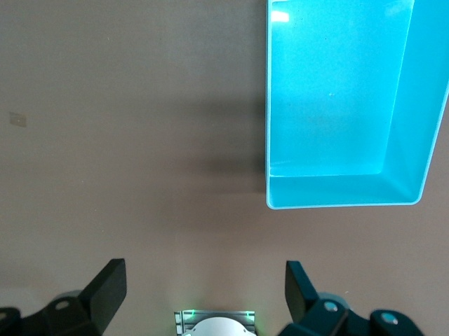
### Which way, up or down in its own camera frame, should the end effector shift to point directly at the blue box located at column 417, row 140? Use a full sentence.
Aiming the end effector at the blue box requires, in the camera image, a move up.

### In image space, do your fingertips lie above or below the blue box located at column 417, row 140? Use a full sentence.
In the frame, the fingertips are below the blue box located at column 417, row 140.

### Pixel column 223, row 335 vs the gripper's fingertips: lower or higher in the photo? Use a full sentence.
Pixel column 223, row 335 is lower in the photo.

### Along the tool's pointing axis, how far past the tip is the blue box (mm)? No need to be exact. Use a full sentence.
The forward offset of the blue box from the gripper's fingertips along the gripper's axis is 255 millimeters.

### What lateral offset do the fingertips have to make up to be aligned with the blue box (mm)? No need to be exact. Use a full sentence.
The TCP must translate sideways to align with the blue box, by 306 millimeters to the right.

